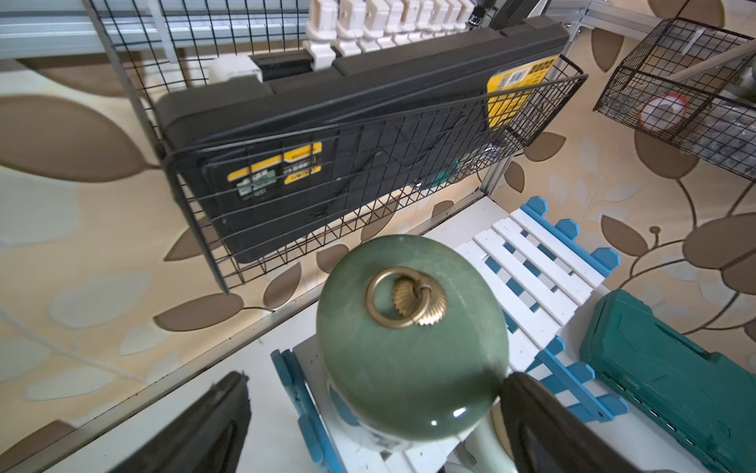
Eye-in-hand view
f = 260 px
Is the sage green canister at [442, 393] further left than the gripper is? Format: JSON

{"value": false}

